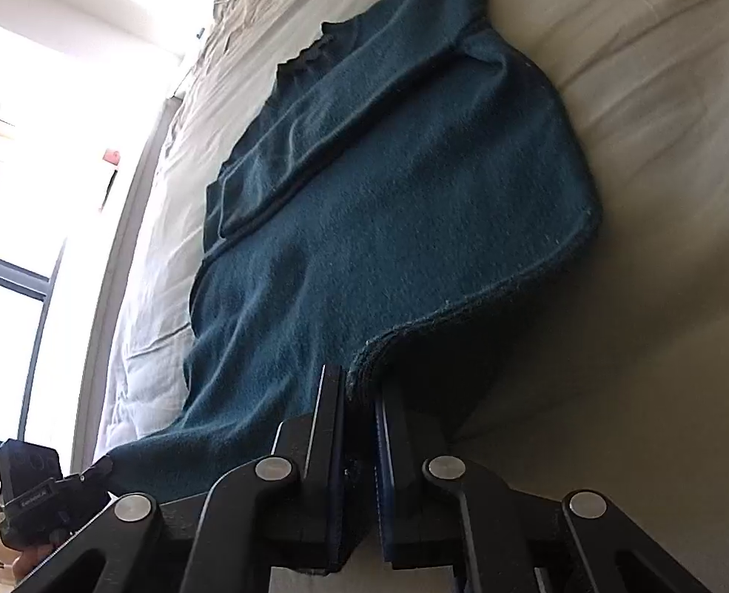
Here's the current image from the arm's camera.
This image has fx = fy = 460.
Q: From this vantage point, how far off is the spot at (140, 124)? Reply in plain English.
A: The camera is separated from the spot at (140, 124) by 2472 mm.
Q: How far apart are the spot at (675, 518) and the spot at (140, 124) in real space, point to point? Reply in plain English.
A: The segment joining the spot at (675, 518) and the spot at (140, 124) has a length of 3014 mm.
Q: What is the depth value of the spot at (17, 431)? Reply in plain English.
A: From where the picture was taken, the spot at (17, 431) is about 2062 mm away.
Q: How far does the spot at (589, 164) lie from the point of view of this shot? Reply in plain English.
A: Seen from the camera, the spot at (589, 164) lies at a depth of 233 mm.
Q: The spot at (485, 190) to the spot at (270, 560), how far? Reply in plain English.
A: The distance of the spot at (485, 190) from the spot at (270, 560) is about 261 mm.
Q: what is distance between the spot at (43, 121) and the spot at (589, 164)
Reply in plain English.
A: A straight line from the spot at (43, 121) to the spot at (589, 164) would be 3241 mm long.
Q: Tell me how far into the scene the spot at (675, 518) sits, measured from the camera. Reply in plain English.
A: The spot at (675, 518) is at a depth of 150 mm.
